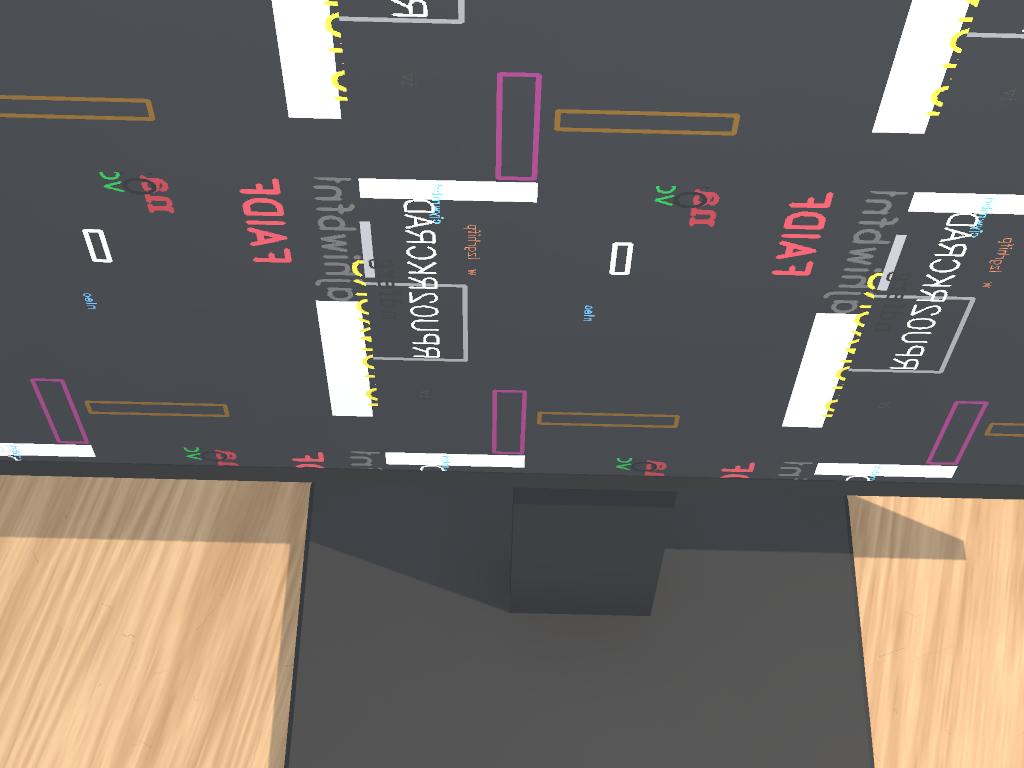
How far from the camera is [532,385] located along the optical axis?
486 mm

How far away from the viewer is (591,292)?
0.446 metres

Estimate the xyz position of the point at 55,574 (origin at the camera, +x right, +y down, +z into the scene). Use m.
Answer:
(-0.183, 0.076, 0.665)

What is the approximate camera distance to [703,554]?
0.664 meters

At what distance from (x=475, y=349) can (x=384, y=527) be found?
0.212 metres

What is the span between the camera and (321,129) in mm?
391

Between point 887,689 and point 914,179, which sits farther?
point 887,689

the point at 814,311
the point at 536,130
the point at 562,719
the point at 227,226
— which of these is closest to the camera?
the point at 536,130

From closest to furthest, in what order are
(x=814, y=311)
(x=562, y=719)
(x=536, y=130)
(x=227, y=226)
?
(x=536, y=130) → (x=227, y=226) → (x=814, y=311) → (x=562, y=719)

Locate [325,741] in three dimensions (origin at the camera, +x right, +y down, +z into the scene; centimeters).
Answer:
(-7.0, 13.3, 62.0)

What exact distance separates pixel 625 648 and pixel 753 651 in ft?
0.162

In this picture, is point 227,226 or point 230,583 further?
point 230,583

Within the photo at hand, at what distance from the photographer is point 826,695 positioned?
0.633 metres

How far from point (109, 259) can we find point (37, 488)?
10.83 inches

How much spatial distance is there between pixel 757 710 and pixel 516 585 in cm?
10.3

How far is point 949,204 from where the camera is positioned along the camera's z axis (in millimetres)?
411

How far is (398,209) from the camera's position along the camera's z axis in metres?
0.417

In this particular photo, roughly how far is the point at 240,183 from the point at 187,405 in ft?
0.364

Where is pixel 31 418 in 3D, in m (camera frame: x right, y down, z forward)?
(-0.147, 0.011, 0.508)

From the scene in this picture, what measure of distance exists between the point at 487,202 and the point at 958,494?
213 millimetres

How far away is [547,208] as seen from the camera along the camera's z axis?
0.415m

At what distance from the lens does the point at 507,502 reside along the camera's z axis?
675 millimetres
